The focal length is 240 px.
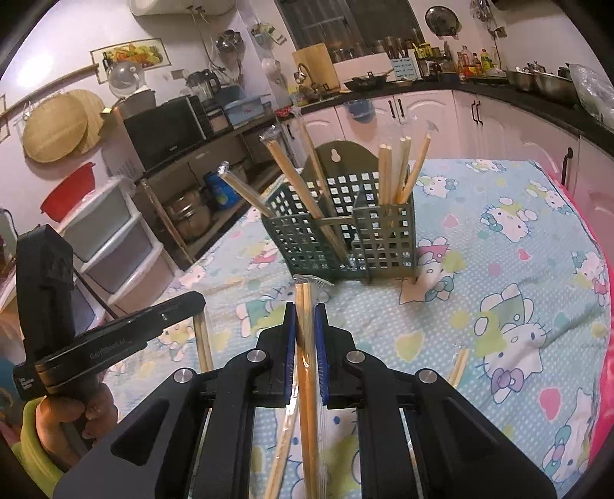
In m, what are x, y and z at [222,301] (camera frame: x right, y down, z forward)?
(-0.131, 0.078, 0.355)

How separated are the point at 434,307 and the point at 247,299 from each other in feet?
0.84

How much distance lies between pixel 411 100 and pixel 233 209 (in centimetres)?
129.1

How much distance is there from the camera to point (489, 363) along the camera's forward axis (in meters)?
0.15

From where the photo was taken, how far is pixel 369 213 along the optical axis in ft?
0.76

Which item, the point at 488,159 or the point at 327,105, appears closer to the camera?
the point at 488,159

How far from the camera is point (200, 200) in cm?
97.3

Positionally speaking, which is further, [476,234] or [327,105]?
[327,105]

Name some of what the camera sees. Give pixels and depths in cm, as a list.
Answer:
- green lattice utensil holder [388,238]: 24.5 cm
- cloth [220,342]: 29.1 cm

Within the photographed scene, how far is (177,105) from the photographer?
825mm

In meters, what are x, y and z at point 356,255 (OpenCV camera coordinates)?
(0.061, 0.003, 0.277)

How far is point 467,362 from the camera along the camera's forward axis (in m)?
0.16

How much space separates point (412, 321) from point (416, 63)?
2106mm

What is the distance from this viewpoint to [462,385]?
0.492ft

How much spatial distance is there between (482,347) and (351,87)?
1.74 metres

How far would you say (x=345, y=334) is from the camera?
0.311ft

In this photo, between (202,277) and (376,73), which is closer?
(202,277)

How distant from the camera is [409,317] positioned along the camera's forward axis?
230 mm
